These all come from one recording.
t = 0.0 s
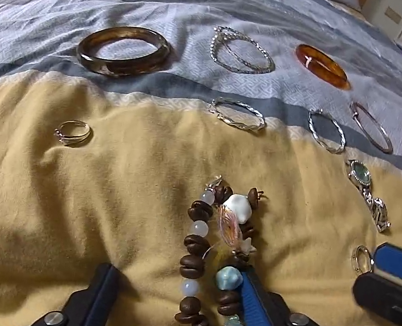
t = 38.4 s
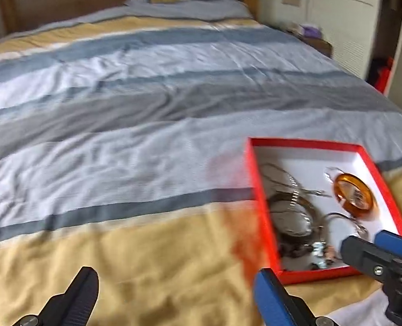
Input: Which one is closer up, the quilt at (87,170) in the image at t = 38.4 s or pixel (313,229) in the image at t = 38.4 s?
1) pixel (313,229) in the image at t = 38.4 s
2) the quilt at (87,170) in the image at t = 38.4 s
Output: 1
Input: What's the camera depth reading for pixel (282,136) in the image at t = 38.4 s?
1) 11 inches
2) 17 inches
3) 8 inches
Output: 2
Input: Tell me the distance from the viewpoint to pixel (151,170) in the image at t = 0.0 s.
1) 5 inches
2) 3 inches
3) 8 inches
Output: 1
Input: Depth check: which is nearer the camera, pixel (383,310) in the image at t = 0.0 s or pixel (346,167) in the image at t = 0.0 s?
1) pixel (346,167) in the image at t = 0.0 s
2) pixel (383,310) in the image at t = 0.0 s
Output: 2
